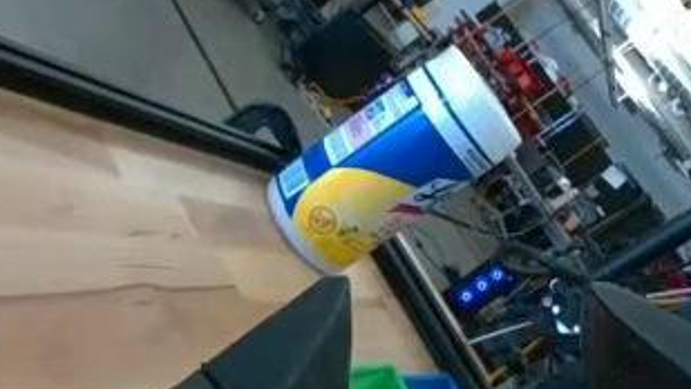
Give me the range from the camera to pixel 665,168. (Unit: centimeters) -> 483.8 cm
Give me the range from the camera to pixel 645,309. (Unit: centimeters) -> 9.1 cm
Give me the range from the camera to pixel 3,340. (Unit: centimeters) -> 34.8 cm
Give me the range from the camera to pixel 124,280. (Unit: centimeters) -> 44.9 cm
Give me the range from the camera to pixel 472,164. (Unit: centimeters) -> 64.3 cm
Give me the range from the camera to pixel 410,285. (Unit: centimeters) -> 85.2 cm
